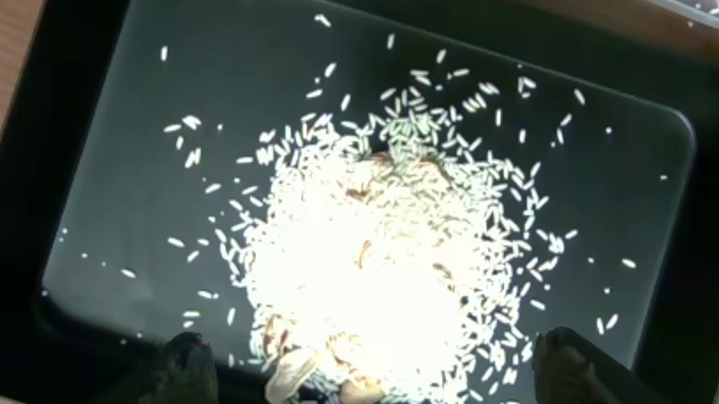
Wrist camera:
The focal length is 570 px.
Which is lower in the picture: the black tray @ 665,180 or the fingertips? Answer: The fingertips
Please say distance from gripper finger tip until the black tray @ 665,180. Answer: Roughly 19.4 centimetres
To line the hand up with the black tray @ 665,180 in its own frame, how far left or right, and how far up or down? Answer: Right: 12.6 centimetres and down: 4.3 centimetres
